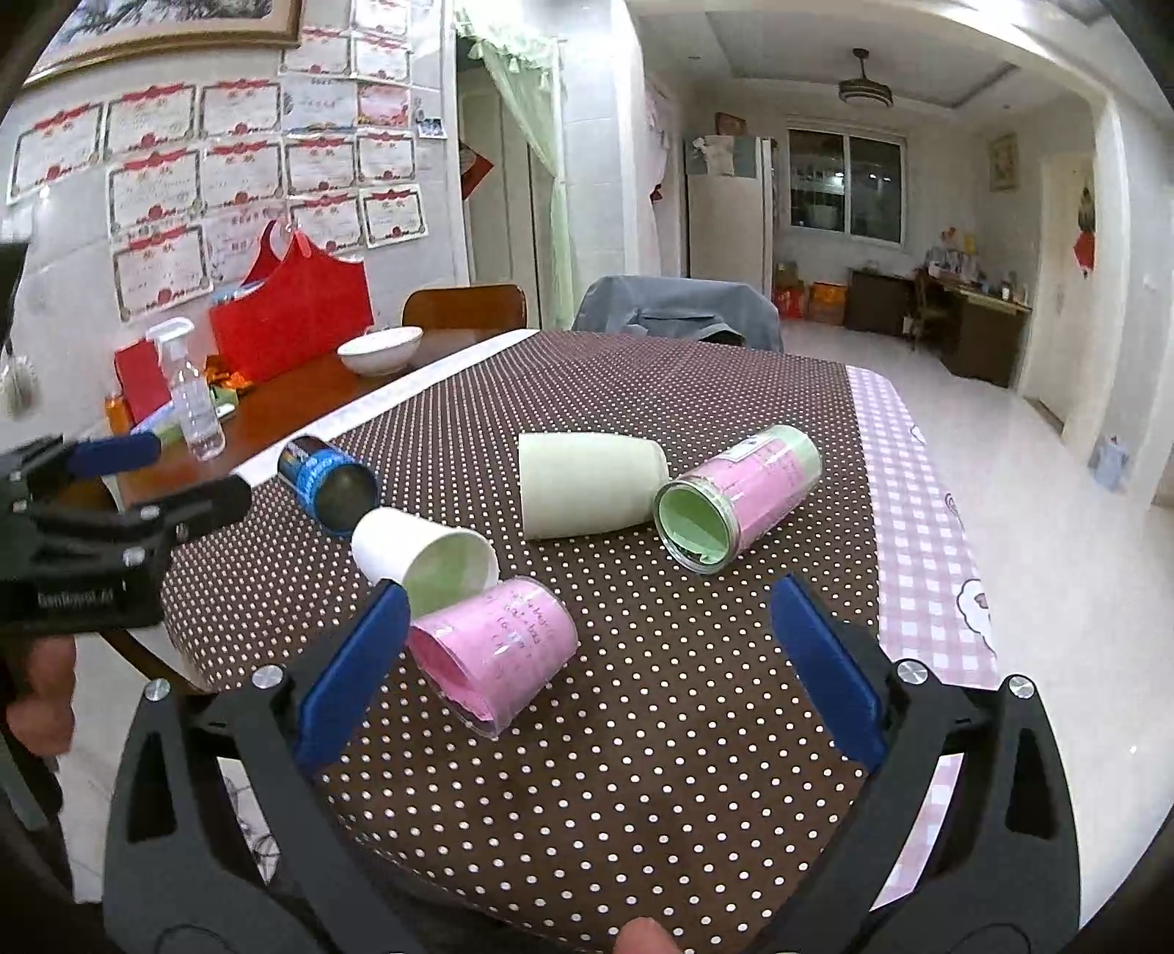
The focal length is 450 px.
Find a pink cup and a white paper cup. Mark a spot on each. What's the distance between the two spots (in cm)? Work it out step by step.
Pink cup: at (491, 650), depth ≈ 17.5 cm
White paper cup: at (585, 485), depth ≈ 30.4 cm
Gap in the image plane ≈ 7.3 cm
Depth gap = 30.4 - 17.5 = 12.9 cm
Distance = √(gap in the image plane² + depth gap²) = √(7.3² + 12.9²) = 14.8 cm
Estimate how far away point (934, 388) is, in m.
2.504
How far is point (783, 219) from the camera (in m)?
4.127
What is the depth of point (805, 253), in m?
4.175
